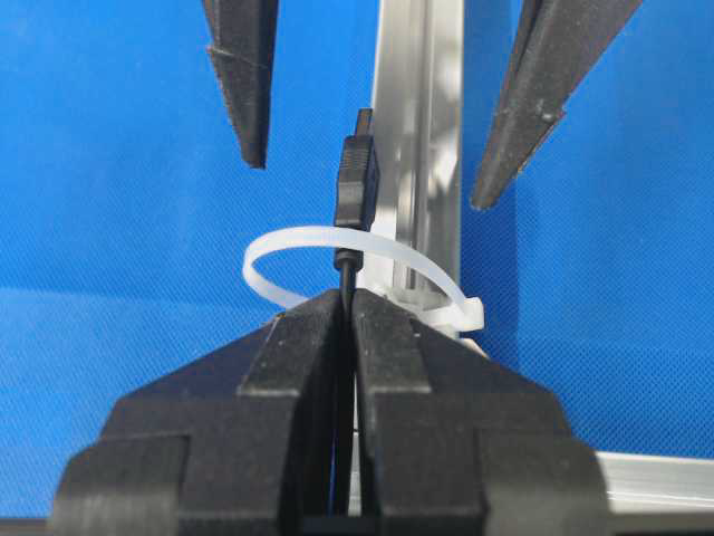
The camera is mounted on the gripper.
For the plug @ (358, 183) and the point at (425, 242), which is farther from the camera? the point at (425, 242)
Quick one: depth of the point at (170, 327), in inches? 9.1 in
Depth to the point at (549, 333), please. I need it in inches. 9.0 in
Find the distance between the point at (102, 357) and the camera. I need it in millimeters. 226 mm
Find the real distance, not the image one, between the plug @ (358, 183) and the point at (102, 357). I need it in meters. 0.107 m
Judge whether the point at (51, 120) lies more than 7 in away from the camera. yes
